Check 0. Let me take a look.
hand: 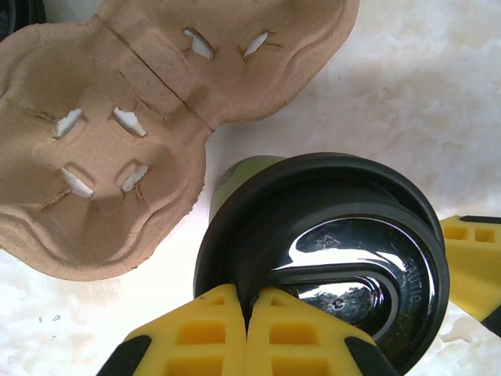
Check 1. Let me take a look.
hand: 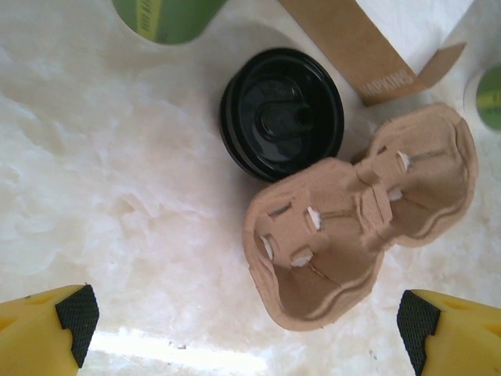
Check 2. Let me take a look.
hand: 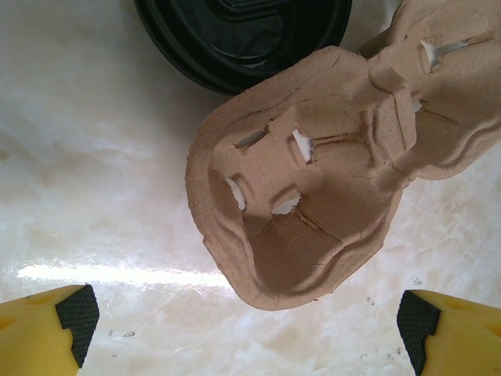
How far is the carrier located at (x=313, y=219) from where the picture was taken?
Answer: Approx. 17.6 centimeters
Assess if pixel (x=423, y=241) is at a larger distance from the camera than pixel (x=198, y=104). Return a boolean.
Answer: True
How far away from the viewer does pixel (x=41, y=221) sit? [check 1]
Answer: Approx. 18.9 centimeters
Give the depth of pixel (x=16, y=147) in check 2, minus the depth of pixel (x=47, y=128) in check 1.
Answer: -6.5 centimeters
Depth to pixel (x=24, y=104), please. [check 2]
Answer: Approx. 12.1 centimeters
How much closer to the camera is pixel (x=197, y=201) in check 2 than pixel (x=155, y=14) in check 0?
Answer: 4.5 centimeters
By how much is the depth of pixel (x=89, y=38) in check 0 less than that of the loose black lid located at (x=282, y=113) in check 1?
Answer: 8.9 centimeters
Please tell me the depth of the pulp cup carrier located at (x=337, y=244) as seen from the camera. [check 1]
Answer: Approx. 25.1 centimeters
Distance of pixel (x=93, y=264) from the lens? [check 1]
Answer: Approx. 20.0 centimeters
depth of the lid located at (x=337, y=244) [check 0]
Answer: Approx. 8.9 centimeters
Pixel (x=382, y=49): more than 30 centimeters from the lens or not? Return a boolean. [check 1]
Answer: False
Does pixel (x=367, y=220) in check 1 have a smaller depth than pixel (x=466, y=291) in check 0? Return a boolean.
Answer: False
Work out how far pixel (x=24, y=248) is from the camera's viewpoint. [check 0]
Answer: Approx. 14.4 centimeters
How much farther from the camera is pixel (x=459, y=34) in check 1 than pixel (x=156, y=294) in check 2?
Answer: 14.1 centimeters
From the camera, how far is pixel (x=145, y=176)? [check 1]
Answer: Approx. 20.9 centimeters
